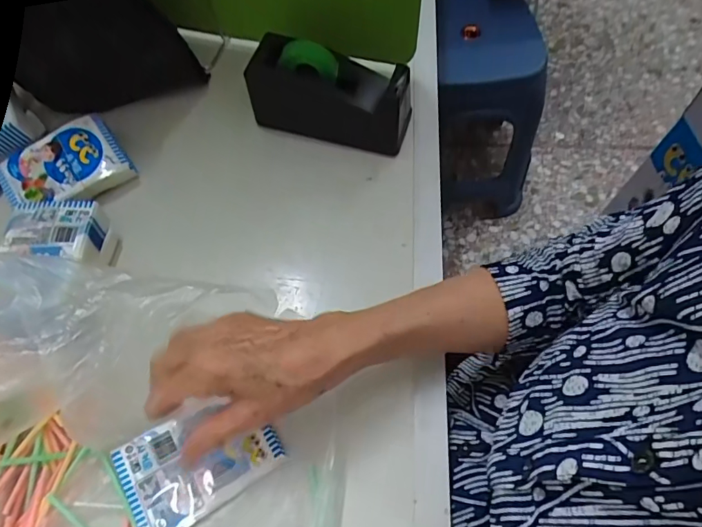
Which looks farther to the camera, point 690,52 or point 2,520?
point 690,52

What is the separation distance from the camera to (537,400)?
28.9 cm

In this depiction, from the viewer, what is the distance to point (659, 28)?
1518 millimetres

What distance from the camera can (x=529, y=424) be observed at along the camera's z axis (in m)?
0.288

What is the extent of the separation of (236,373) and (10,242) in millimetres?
248

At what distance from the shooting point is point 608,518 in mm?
220

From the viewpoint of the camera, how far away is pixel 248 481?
336 mm

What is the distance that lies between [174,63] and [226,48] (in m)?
0.092

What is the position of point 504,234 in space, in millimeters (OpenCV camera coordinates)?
(383, -73, 1171)

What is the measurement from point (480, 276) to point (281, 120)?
0.834 ft

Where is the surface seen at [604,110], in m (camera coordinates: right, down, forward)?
(0.741, -0.447, 1.366)

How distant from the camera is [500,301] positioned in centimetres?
32.6

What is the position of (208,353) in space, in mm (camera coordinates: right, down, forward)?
(-85, 53, 279)

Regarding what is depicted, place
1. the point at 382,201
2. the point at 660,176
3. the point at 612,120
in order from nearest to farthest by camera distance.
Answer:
the point at 382,201 → the point at 660,176 → the point at 612,120

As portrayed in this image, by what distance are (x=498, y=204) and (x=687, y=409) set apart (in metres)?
1.067

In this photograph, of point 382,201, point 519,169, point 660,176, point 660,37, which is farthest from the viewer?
point 660,37

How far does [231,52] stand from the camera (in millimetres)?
520

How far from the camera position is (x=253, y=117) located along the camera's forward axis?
47.6 centimetres

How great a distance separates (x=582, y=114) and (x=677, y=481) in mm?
1402

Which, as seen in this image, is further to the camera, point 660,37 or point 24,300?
point 660,37

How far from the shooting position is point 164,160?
1.693 feet

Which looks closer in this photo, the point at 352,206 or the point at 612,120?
the point at 352,206

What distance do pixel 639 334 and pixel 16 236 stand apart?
0.449 m
